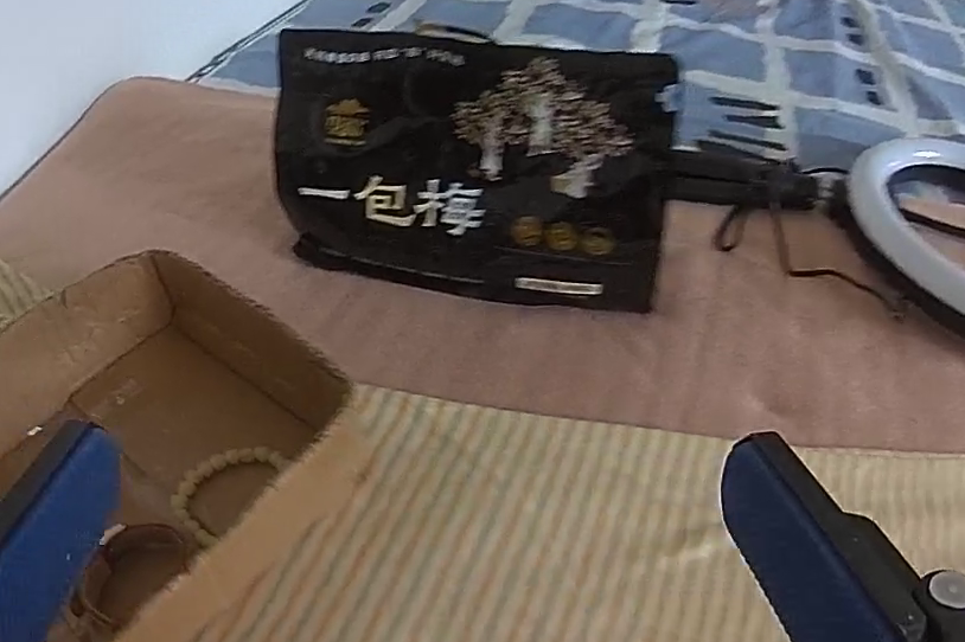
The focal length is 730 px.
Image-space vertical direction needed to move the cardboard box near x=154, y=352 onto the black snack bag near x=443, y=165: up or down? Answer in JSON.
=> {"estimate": "up"}
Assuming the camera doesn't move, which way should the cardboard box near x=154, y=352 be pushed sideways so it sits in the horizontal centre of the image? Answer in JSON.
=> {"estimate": "right"}
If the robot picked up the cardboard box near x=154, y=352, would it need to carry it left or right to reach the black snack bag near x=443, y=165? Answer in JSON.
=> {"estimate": "right"}
